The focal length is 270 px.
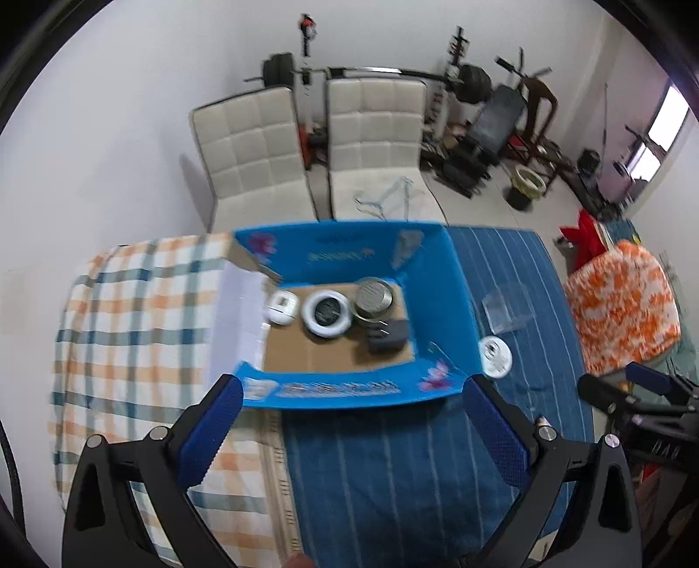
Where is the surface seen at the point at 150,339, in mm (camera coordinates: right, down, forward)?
(-373, 80, 390)

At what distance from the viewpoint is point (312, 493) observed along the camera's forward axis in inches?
11.91

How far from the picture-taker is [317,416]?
0.355 metres

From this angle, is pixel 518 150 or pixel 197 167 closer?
pixel 197 167

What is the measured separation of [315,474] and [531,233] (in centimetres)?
67.4

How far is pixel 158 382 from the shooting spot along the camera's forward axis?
0.358m

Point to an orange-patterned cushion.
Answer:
(620, 301)

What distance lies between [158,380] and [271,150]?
87.7 centimetres

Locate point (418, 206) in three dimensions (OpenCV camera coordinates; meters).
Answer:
(0.250, -0.339, 0.945)

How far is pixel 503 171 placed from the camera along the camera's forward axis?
1.794m

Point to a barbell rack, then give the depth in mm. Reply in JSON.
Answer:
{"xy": [375, 72], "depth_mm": 1305}

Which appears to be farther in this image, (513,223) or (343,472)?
(513,223)

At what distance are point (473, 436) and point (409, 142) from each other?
105.4 cm

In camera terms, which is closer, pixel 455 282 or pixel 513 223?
pixel 455 282

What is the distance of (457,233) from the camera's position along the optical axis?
513 millimetres

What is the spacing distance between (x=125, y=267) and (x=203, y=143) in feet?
1.962

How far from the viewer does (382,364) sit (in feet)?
1.280

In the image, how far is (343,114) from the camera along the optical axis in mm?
828

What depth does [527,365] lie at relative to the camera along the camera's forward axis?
1.293 ft
